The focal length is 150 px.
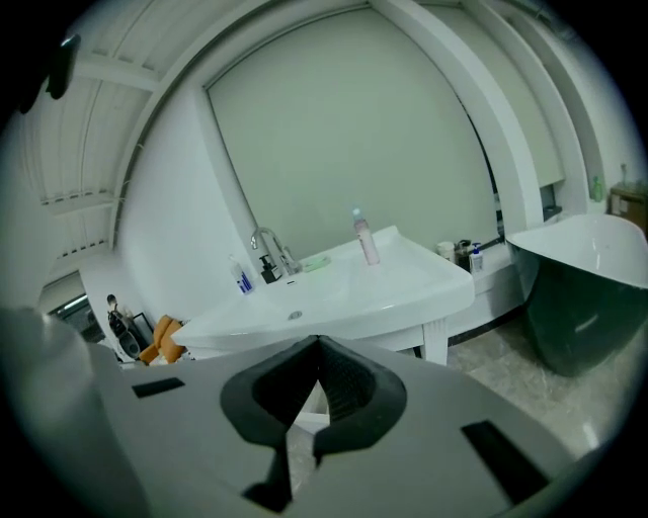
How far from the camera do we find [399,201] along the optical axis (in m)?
0.773

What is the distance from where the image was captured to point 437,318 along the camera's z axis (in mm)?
188

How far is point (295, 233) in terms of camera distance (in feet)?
3.098

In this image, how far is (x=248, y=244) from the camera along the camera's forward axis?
87.5cm

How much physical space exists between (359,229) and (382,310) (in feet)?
0.951

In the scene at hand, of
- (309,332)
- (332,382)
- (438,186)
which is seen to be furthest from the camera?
(438,186)

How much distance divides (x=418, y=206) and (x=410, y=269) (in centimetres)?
66.2

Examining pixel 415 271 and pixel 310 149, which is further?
pixel 310 149

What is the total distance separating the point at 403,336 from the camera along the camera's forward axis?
0.832ft

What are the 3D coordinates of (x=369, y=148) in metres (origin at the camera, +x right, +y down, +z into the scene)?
(0.251, -0.618, 0.710)

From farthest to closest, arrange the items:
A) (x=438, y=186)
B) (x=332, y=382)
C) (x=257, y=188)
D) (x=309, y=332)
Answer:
(x=257, y=188) > (x=438, y=186) > (x=309, y=332) > (x=332, y=382)

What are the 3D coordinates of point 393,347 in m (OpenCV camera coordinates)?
(0.140, 0.174, 0.266)

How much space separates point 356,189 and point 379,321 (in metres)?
0.769

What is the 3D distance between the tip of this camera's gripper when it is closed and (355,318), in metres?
0.132

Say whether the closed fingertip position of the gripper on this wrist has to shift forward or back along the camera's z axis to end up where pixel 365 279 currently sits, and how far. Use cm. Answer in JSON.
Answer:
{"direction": "forward", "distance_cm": 28.0}

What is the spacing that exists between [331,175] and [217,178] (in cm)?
69.1

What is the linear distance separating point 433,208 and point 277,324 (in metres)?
0.958

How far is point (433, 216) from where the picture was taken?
29.75 inches

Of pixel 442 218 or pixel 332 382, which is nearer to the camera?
pixel 332 382

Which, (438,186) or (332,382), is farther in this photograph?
(438,186)

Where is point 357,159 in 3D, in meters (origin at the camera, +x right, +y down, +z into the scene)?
(0.191, -0.559, 0.741)

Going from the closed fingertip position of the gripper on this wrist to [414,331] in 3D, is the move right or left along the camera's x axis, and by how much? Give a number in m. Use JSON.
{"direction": "right", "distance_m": 0.178}

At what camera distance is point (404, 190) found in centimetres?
74.8

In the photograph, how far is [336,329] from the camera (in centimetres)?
23.3

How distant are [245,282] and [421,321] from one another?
822 millimetres

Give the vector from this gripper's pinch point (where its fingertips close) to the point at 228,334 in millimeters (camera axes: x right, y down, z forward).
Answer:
(-220, 124, 205)

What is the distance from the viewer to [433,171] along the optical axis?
0.676m
